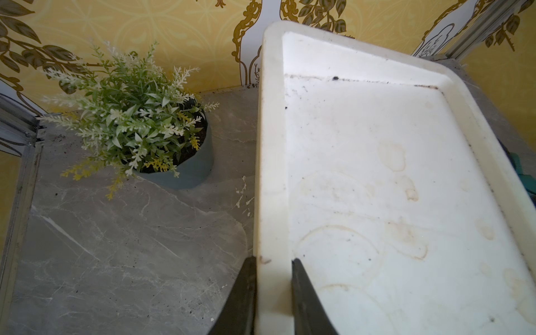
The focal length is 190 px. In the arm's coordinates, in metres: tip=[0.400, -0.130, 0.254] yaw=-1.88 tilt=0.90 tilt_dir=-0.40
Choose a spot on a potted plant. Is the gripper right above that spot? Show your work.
Potted plant: pixel (139, 124)
Going straight down, the gripper lands at: (269, 269)
Gap right in the image ≈ -0.124 m
Gap up in the image ≈ 0.119 m
Image right, in the arm's axes = (cos(yaw), sin(yaw)) = (cos(-1.88), sin(-1.88)) = (-0.304, -0.953)
Image up, in the arm's axes = (-sin(yaw), cos(yaw)) = (0.953, -0.304)
Move = gap right × image right + gap up × image up = -0.124 × (-0.304, -0.953) + 0.119 × (0.953, -0.304) = (0.151, 0.082) m
New position = tip + move = (0.400, -0.130) + (0.151, 0.082) = (0.551, -0.048) m
Distance to move = √(0.151² + 0.082²) = 0.172 m
Lined up (within 0.02 m)? 0.172 ≥ 0.02, so no
